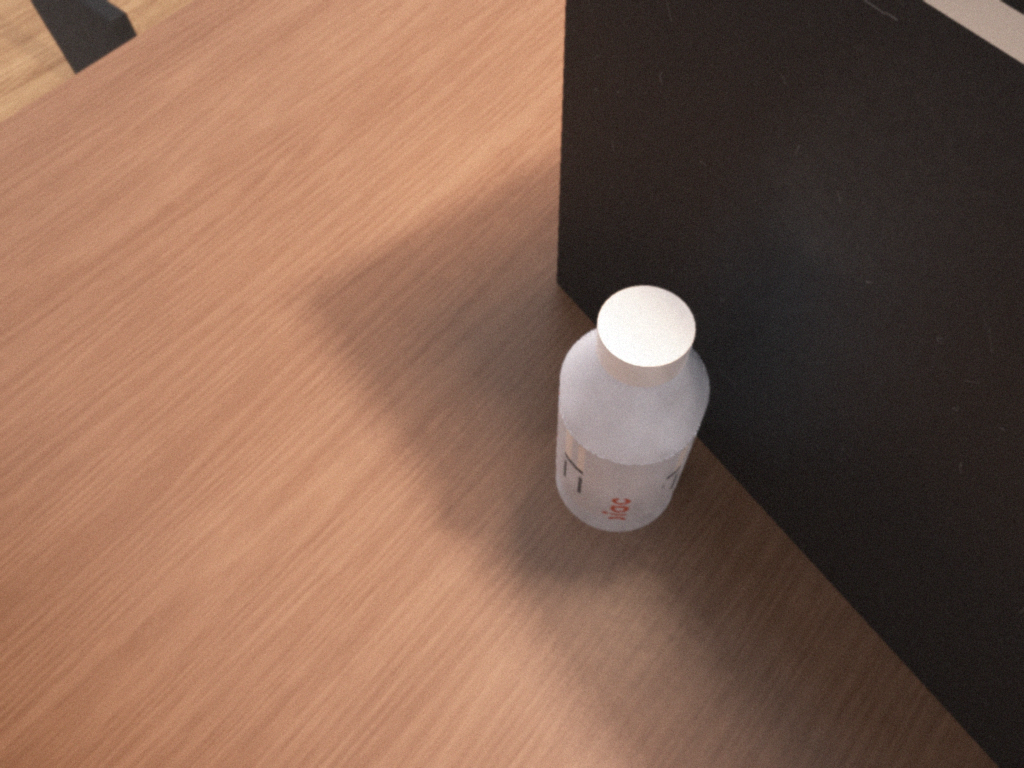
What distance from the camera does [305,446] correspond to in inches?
14.14

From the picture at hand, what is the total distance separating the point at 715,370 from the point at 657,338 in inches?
2.99

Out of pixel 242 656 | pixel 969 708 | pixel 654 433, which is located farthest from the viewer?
pixel 242 656

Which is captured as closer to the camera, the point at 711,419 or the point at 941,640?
the point at 941,640

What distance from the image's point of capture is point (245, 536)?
1.111 ft

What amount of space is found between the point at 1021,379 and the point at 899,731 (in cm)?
17.0

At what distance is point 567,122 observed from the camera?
0.306 m

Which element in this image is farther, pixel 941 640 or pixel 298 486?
pixel 298 486

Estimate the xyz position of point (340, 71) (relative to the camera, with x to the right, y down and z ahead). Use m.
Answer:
(-0.106, -0.193, 0.486)

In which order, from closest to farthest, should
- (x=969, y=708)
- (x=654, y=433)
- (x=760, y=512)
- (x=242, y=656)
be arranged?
(x=654, y=433)
(x=969, y=708)
(x=242, y=656)
(x=760, y=512)

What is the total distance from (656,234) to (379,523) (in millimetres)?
167

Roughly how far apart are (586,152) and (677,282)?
0.203 feet

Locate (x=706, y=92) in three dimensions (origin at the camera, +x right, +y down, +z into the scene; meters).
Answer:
(0.056, -0.085, 0.229)

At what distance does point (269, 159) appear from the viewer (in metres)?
0.450

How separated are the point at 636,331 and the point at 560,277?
15.3cm

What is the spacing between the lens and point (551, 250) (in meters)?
0.411

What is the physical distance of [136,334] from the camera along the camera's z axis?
393mm

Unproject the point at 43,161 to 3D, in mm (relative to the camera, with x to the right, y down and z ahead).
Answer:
(-270, -128, 455)

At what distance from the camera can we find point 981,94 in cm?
15.9

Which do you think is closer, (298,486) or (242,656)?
(242,656)

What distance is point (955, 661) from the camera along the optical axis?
10.78 inches

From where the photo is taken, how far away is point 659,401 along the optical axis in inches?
10.01

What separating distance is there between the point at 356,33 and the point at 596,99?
0.938ft
